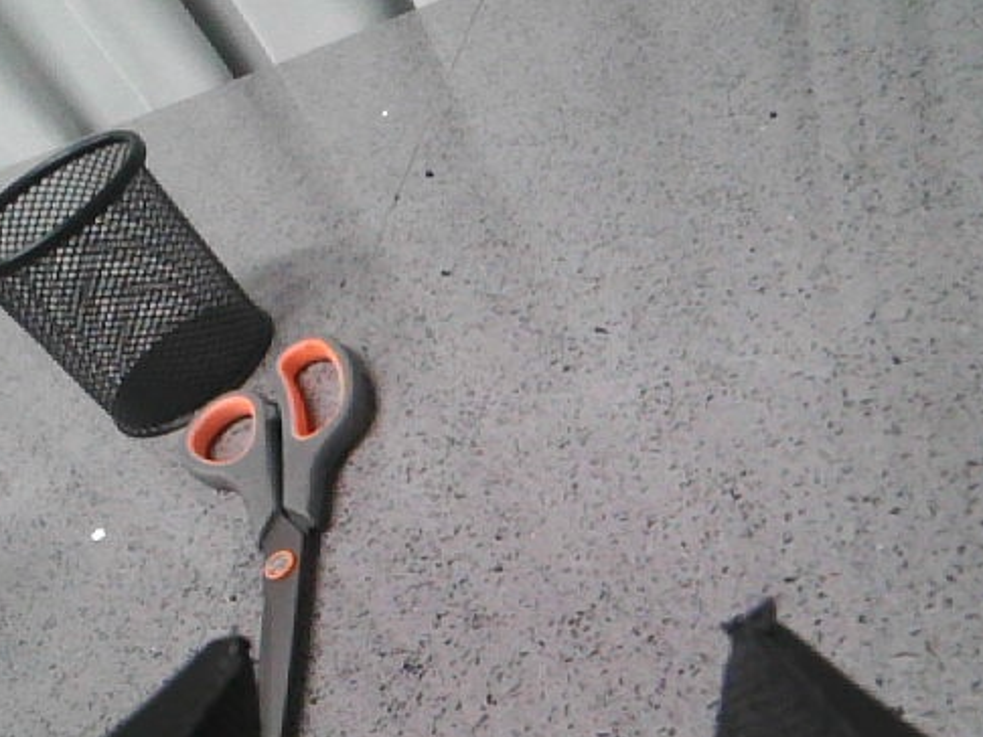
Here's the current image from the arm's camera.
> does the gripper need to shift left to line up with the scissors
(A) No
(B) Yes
B
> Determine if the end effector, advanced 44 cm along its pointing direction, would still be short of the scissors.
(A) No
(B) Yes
A
